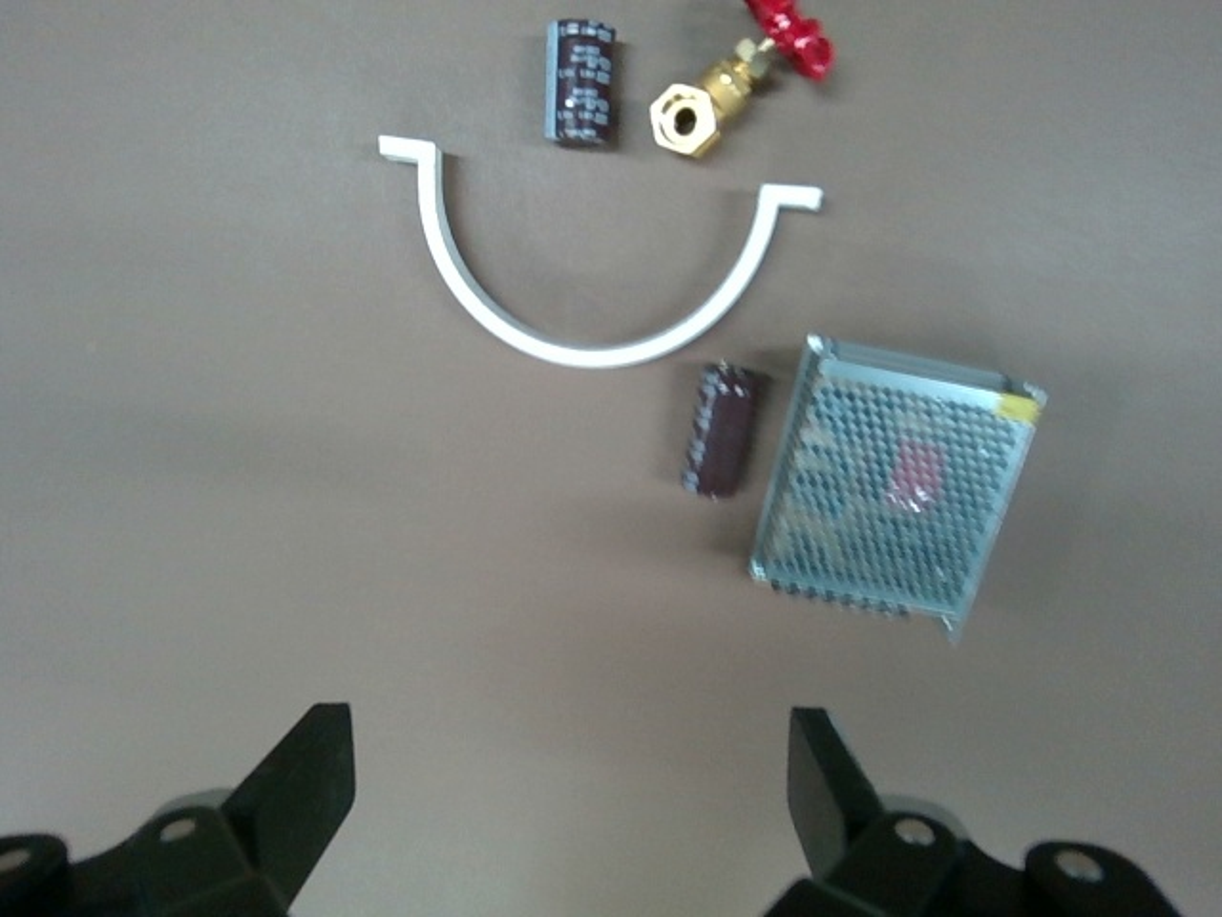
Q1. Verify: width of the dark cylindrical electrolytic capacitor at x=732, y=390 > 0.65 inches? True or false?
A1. true

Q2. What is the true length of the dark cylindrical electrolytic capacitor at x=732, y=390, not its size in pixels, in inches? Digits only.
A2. 2.5

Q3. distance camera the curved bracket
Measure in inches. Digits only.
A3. 12.9

